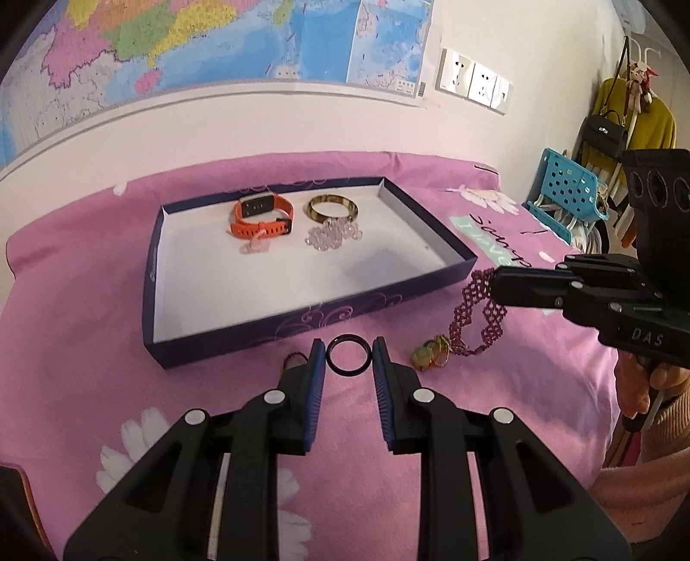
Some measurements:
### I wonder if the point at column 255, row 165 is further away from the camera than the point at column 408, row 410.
Yes.

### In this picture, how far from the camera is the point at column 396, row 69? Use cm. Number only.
32.1

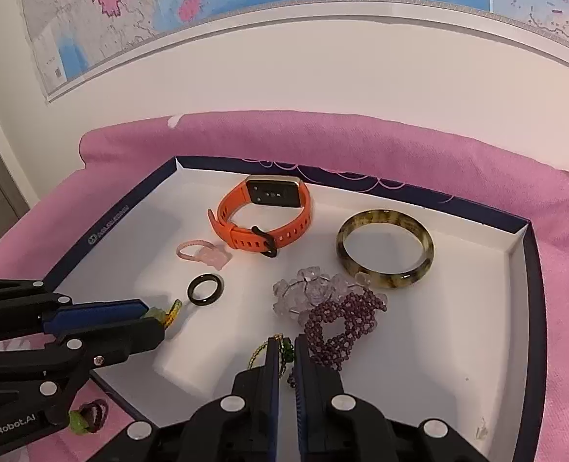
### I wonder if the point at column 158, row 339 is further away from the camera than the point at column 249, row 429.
Yes.

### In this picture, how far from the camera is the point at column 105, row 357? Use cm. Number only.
10.4

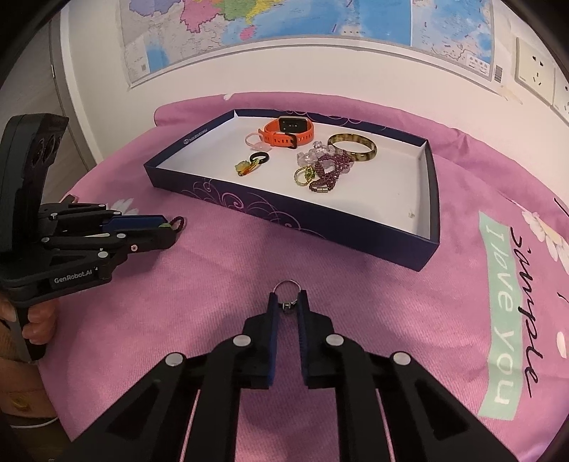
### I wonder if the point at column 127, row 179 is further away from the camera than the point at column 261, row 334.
Yes.

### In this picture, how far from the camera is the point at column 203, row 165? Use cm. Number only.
24.1

